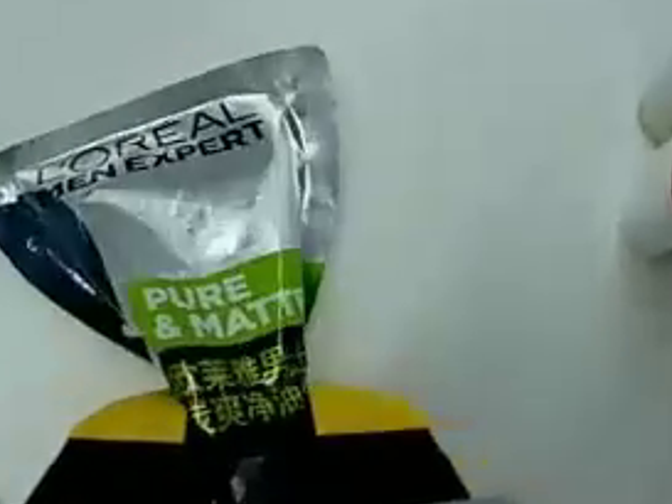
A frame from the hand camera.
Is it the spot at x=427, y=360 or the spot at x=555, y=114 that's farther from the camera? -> the spot at x=555, y=114
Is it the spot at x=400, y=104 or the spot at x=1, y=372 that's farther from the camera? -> the spot at x=400, y=104
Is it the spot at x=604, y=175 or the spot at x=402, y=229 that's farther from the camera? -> the spot at x=604, y=175
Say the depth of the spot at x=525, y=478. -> roughly 5.7 in
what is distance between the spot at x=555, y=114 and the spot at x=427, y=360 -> roughly 4.3 in
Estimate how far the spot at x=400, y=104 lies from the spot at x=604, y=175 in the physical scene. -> roughly 3.5 in
